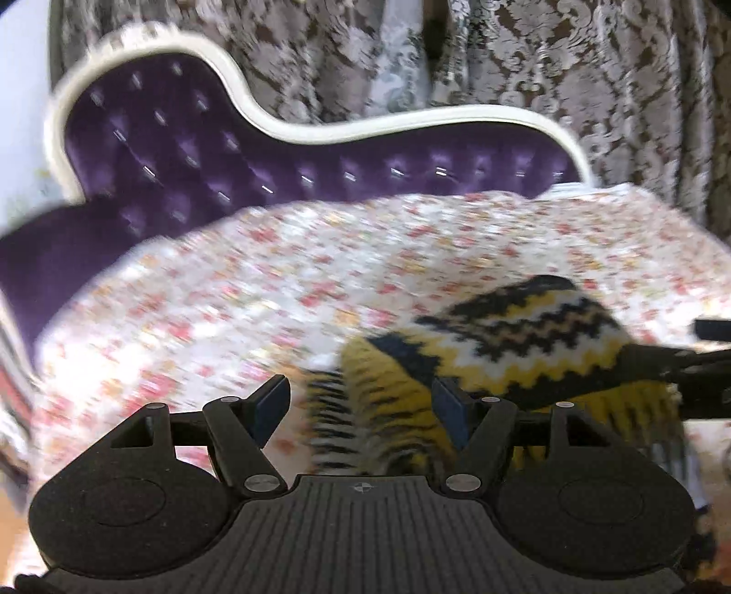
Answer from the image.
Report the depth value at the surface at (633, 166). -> 62.0 centimetres
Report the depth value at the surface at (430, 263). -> 40.9 centimetres
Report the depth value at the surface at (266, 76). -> 59.9 centimetres
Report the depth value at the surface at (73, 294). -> 42.7 centimetres
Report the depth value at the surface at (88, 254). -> 47.6 centimetres
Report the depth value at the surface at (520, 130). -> 61.5 centimetres
